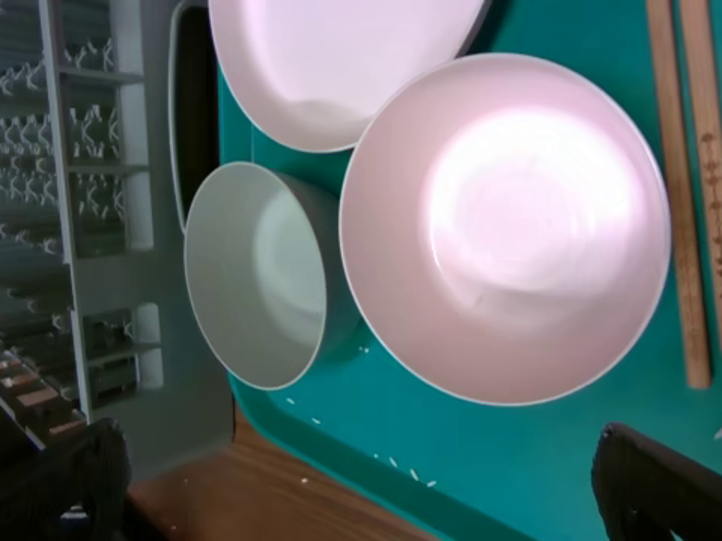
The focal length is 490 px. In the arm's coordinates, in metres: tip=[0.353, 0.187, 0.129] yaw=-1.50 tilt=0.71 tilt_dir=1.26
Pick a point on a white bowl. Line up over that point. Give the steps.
White bowl: pixel (504, 215)
Going straight down, the gripper lands at: (562, 312)
Gap right in the image ≈ -0.029 m
Gap up in the image ≈ 0.036 m
Image right, in the arm's axes = (cos(yaw), sin(yaw)) = (cos(-1.50), sin(-1.50)) = (0.071, -0.997)
Image up, in the arm's axes = (-sin(yaw), cos(yaw)) = (0.997, 0.071)
Move = gap right × image right + gap up × image up = -0.029 × (0.071, -0.997) + 0.036 × (0.997, 0.071) = (0.034, 0.031) m
New position = tip + move = (0.353, 0.187) + (0.034, 0.031) = (0.387, 0.218) m
Length of the move = √(0.034² + 0.031²) = 0.046 m
Lined up before the move (within 0.02 m)? 0.046 ≥ 0.02, so no
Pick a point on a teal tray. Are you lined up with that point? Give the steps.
Teal tray: pixel (504, 457)
Going straight down, the gripper lands at: (562, 312)
Gap right in the image ≈ -0.022 m
Gap up in the image ≈ -0.077 m
Image right, in the arm's axes = (cos(yaw), sin(yaw)) = (cos(-1.50), sin(-1.50)) = (0.071, -0.997)
Image up, in the arm's axes = (-sin(yaw), cos(yaw)) = (0.997, 0.071)
Move = gap right × image right + gap up × image up = -0.022 × (0.071, -0.997) + (-0.077) × (0.997, 0.071) = (-0.078, 0.016) m
New position = tip + move = (0.353, 0.187) + (-0.078, 0.016) = (0.275, 0.203) m
Length of the move = √((-0.078)² + 0.016²) = 0.080 m
Lined up (within 0.02 m)? 0.080 ≥ 0.02, so no
